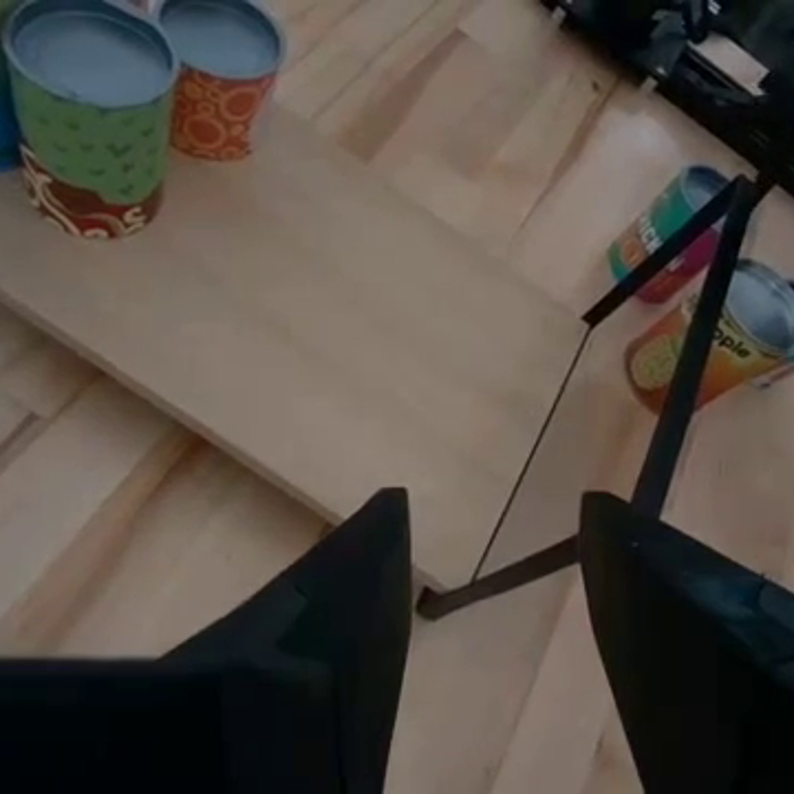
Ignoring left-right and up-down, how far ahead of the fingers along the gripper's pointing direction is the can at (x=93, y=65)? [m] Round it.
0.22 metres

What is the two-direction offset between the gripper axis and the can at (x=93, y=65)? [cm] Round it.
Left by 15 centimetres, up by 9 centimetres

